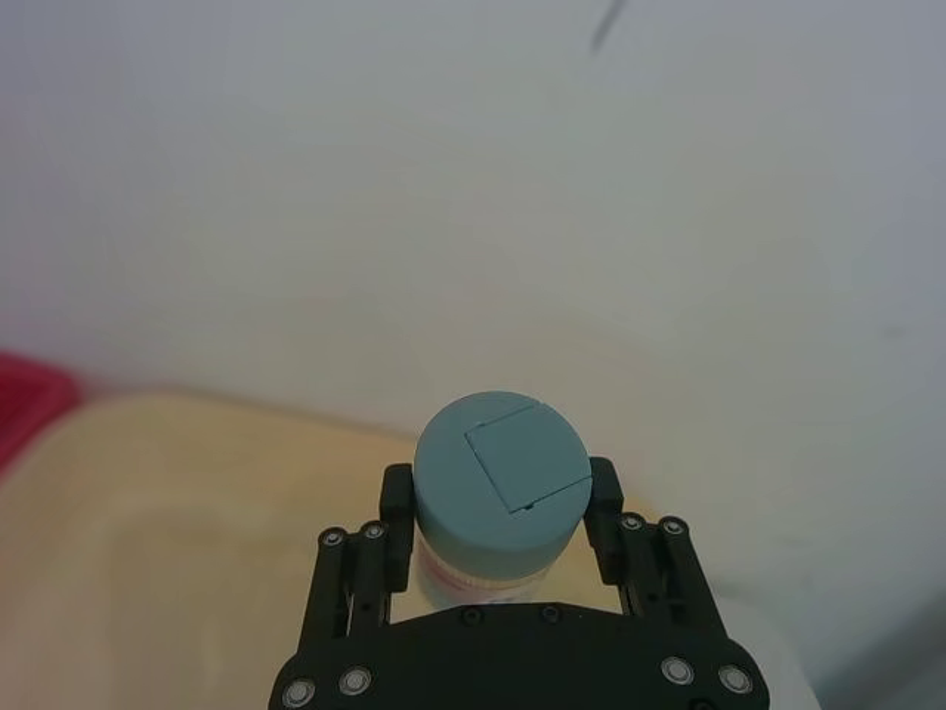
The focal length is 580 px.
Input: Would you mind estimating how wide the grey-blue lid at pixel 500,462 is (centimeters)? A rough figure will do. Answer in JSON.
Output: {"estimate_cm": 5}
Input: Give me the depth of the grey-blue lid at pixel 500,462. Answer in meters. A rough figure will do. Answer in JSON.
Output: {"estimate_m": 0.15}
